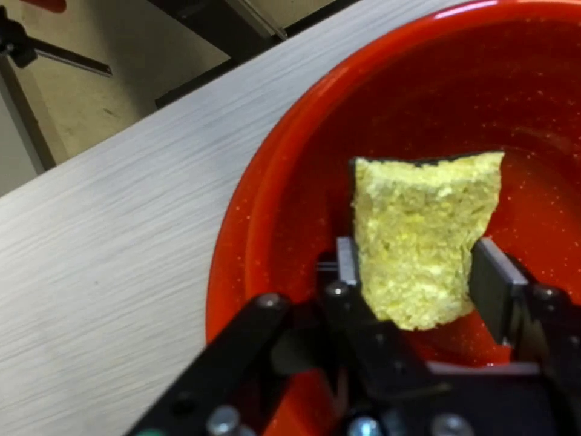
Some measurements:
further back: the glossy red bowl at (577, 200) or point (14, 338): point (14, 338)
the sponge at (428, 205) depth (from camera): 5.8 inches
point (344, 113) or point (295, 66) nearer camera: point (344, 113)
point (283, 161) depth estimate: 6.2 inches
more remote of point (237, 392) and point (481, 131): point (481, 131)
point (349, 175) depth value: 6.3 inches
spatial distance the sponge at (428, 205) to the glossy red bowl at (577, 200): 2.7 inches
direct distance point (237, 392)–point (344, 113): 4.0 inches
